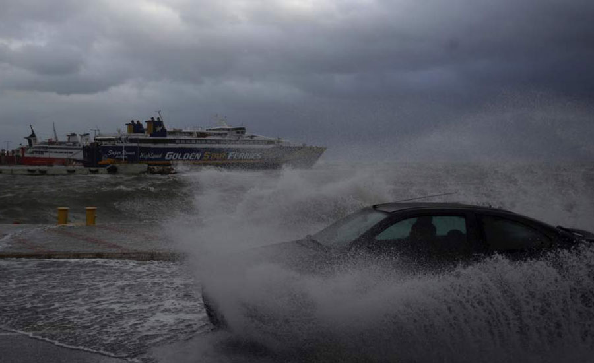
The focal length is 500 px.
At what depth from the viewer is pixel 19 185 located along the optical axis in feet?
133

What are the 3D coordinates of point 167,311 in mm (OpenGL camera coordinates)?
(-1481, -1489, -5699)

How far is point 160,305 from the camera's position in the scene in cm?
595

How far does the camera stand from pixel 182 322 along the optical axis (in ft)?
17.4

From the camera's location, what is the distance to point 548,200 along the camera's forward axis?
19.0m

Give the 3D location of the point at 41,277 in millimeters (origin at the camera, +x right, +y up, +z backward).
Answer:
(-3759, -1415, -7352)

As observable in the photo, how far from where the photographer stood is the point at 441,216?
494 centimetres

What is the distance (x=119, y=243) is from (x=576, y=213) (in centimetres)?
1504

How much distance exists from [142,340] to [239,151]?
6364 centimetres

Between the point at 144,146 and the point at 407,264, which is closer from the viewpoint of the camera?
the point at 407,264

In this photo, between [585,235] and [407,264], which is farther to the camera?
[585,235]

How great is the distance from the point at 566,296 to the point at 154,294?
473 centimetres

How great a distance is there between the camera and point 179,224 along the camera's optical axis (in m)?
16.3

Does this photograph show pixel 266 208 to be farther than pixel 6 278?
Yes

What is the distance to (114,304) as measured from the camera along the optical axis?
5980 millimetres

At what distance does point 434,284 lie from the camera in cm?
435

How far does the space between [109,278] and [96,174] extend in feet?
189

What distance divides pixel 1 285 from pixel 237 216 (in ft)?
33.3

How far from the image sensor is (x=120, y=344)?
4.62 m

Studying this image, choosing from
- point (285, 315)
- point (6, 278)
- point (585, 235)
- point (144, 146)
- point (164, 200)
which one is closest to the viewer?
point (285, 315)

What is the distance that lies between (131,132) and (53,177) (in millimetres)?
22741

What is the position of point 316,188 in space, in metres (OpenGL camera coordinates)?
(0.77, -0.27, -19.72)

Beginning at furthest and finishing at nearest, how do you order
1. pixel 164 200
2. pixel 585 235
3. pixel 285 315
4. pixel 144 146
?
pixel 144 146 → pixel 164 200 → pixel 585 235 → pixel 285 315
